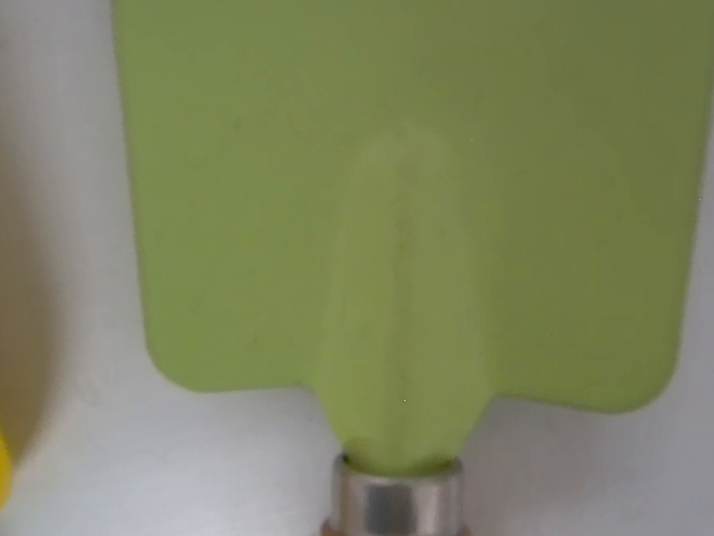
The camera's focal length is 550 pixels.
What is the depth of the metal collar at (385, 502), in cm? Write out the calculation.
Real size ≈ 1.8 cm
Edge pixels: (331, 500), (464, 506)
Size in the image = √((464 − 331)² + (506 − 500)²) = 133 px
Distance = focal length × real size ÷ size in the image = 550 × 1.8 ÷ 133 = 7.4 cm
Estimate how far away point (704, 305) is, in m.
0.086
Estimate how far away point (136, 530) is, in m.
0.101
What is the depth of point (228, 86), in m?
0.069
